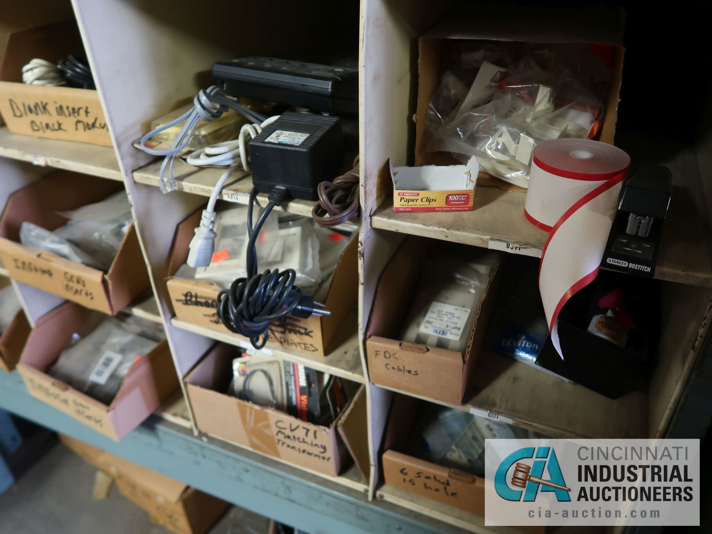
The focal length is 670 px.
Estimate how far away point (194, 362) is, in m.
0.868
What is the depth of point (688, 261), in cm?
52.3
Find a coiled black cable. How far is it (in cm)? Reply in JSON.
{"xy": [258, 287], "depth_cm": 62.9}
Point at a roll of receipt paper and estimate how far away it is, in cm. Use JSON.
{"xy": [573, 213], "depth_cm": 52.2}
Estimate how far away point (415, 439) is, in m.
0.839
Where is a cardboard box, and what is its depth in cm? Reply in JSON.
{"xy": [517, 35], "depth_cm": 58.4}
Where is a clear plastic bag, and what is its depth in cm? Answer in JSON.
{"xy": [520, 122], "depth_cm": 61.2}
